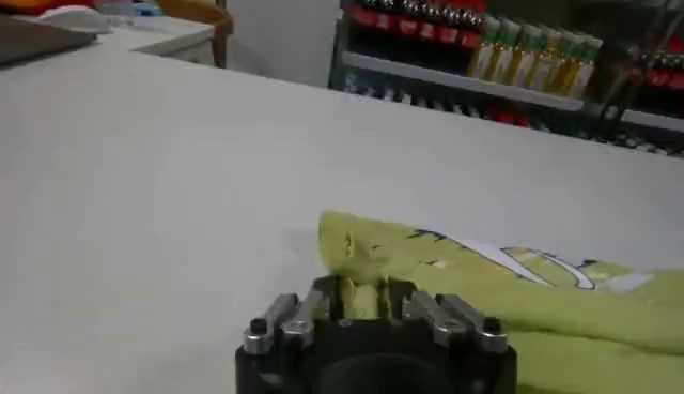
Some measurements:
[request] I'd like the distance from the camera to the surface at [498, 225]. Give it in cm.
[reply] I'd estimate 33.2 cm.
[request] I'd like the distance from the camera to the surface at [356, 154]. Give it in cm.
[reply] The camera is 40.6 cm from the surface at [356, 154].
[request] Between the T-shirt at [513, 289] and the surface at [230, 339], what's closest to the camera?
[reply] The surface at [230, 339] is nearer the lens.
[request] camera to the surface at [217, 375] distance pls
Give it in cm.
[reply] Approximately 17.2 cm.
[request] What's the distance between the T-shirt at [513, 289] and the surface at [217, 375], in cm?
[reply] Somewhere around 19.3 cm.
